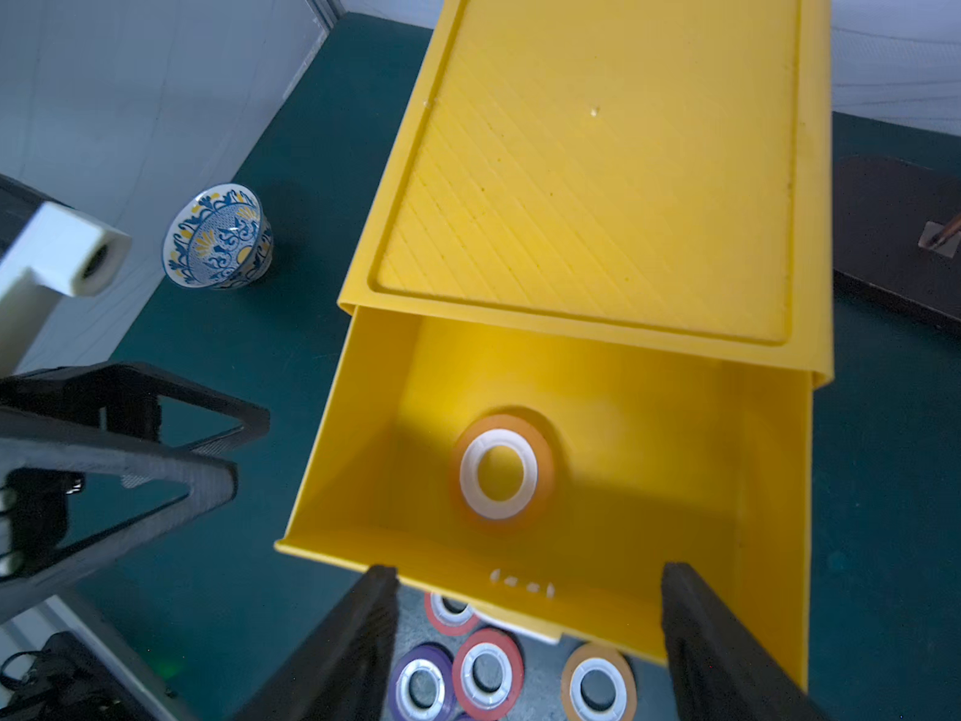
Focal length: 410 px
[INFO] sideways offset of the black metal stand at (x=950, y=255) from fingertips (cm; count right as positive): 34.9
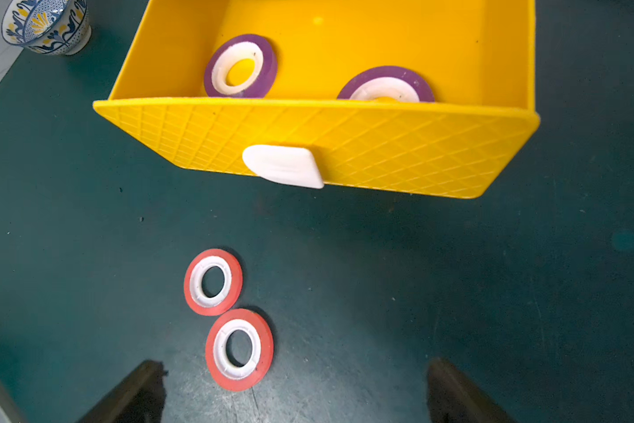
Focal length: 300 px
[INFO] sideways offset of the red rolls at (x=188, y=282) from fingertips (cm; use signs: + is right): -8.5
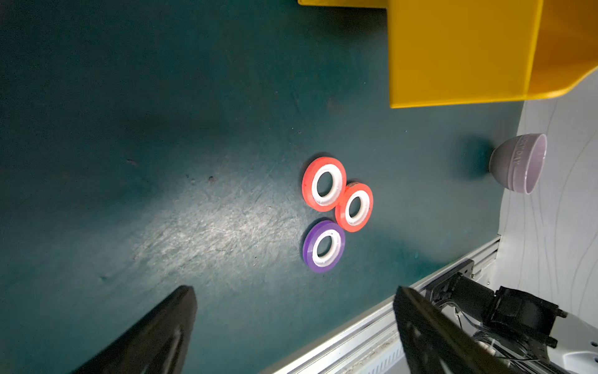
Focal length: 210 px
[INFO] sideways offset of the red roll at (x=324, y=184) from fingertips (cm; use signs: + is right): 2.8
